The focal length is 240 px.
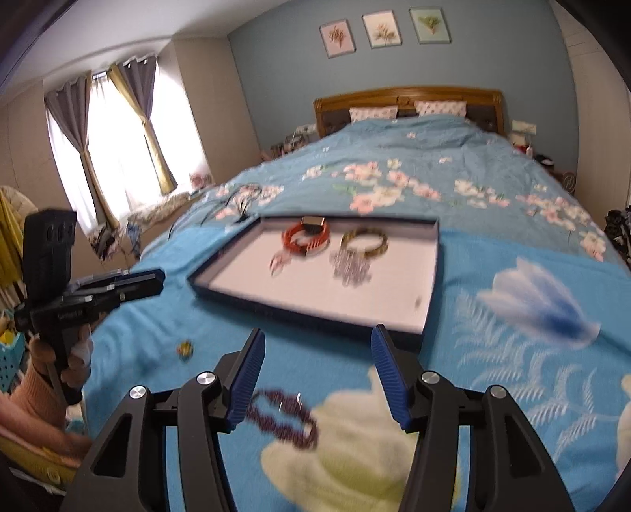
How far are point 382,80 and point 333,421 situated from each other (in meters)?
2.436

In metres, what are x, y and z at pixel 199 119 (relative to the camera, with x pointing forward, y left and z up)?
(1.942, 1.223, 1.604)

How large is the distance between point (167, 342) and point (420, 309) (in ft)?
0.949

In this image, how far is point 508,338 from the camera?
15.8 cm

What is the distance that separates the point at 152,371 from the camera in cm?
21.5

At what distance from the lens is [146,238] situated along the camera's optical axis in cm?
178.0

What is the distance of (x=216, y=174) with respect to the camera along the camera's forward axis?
7.634 ft

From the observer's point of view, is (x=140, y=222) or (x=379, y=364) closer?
(x=379, y=364)

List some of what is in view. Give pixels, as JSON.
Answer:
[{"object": "bumpy dark red bead bracelet", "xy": [284, 418]}]

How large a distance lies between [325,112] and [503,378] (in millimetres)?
2511

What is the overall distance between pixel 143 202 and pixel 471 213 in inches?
107.75

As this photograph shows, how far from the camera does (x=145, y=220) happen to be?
1767 mm

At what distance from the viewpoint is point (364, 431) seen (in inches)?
5.49

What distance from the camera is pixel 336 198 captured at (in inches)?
23.31

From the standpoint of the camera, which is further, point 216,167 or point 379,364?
point 216,167

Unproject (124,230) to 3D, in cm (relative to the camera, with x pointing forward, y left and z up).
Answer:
(161.3, 169.1, 36.8)

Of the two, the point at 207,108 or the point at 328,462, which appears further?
the point at 207,108

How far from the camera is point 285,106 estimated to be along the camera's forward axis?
222.3 centimetres
